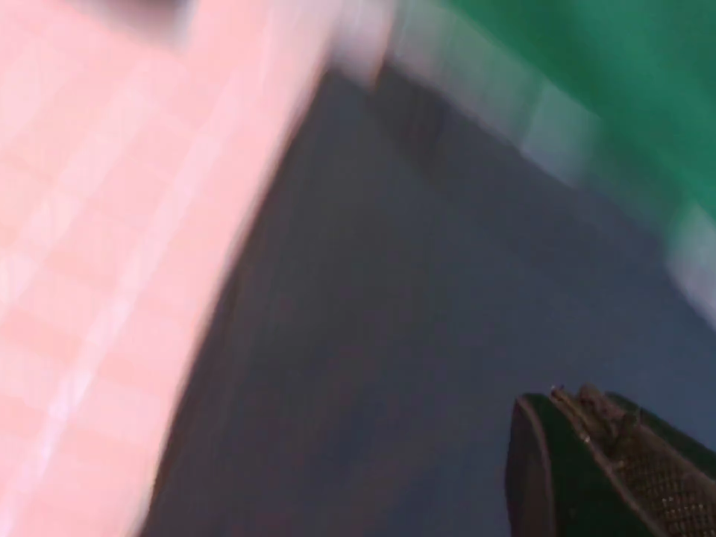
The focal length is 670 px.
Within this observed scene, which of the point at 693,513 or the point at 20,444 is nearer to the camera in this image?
the point at 693,513

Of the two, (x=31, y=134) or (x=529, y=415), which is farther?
(x=31, y=134)

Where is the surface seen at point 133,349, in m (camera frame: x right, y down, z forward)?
(-0.101, 0.037, 0.298)

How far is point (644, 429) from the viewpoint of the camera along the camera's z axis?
104 millimetres

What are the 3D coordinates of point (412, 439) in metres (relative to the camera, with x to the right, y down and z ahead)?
(0.031, 0.099, 0.390)

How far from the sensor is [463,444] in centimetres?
41.6

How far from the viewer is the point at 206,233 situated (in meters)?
0.339

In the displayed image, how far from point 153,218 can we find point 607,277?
0.392m

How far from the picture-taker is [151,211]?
32.5 cm

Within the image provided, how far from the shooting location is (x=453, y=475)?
15.89 inches

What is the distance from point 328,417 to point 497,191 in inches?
9.35

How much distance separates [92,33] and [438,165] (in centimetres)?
23.7

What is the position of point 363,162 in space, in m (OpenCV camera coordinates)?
(0.003, -0.067, 0.426)

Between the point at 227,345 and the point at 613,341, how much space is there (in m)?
0.350

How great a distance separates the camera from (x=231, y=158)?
1.198 feet

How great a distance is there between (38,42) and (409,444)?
0.287 metres

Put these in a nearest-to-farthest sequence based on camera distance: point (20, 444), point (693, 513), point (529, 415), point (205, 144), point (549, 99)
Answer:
point (693, 513) → point (529, 415) → point (20, 444) → point (205, 144) → point (549, 99)

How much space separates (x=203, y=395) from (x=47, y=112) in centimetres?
15.2

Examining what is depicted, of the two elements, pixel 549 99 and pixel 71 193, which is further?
pixel 549 99

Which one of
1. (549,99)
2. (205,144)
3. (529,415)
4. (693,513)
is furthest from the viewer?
(549,99)

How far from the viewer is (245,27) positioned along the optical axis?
1.324 ft

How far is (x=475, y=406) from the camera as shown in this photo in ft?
1.421

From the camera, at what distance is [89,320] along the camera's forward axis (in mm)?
290
